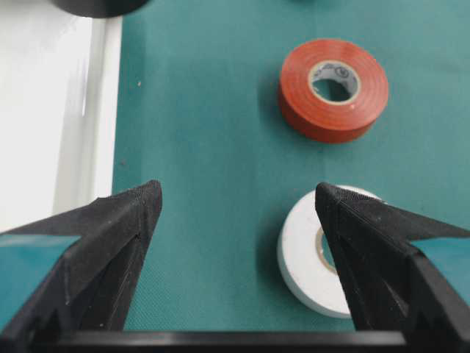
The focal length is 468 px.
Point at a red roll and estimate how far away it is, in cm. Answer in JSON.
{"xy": [293, 95], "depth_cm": 31.1}
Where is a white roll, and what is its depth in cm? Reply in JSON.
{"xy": [297, 257], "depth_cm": 26.4}
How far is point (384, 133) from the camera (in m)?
0.328
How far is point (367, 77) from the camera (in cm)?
32.0
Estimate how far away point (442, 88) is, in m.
0.350
